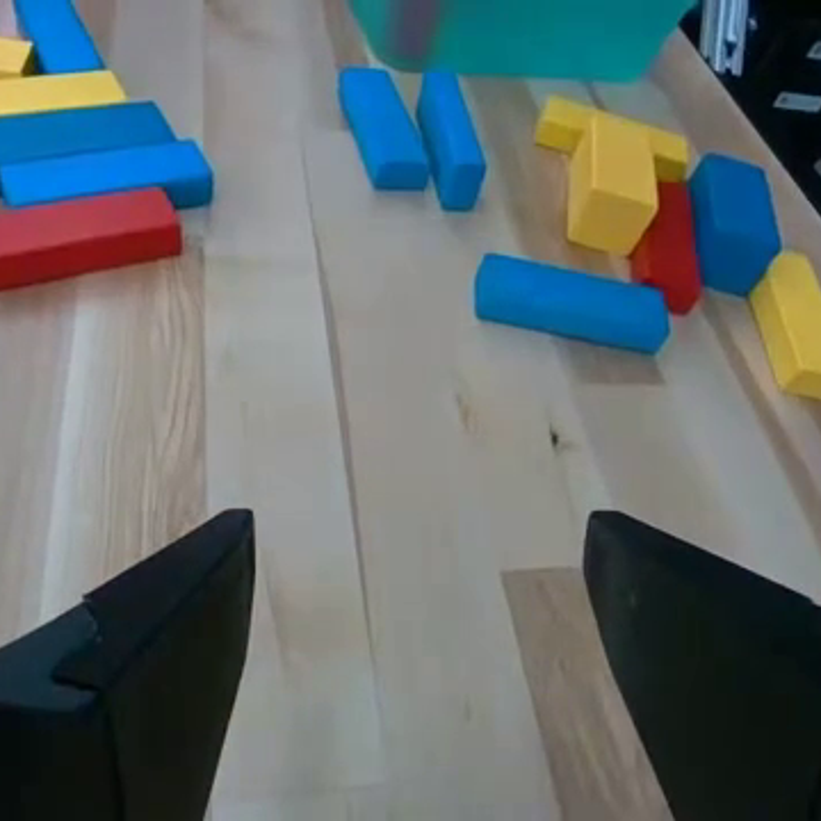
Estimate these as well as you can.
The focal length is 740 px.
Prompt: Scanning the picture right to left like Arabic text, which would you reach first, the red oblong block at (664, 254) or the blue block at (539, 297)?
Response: the red oblong block

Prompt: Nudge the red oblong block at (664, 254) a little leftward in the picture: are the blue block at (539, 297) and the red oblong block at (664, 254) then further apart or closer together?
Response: closer together

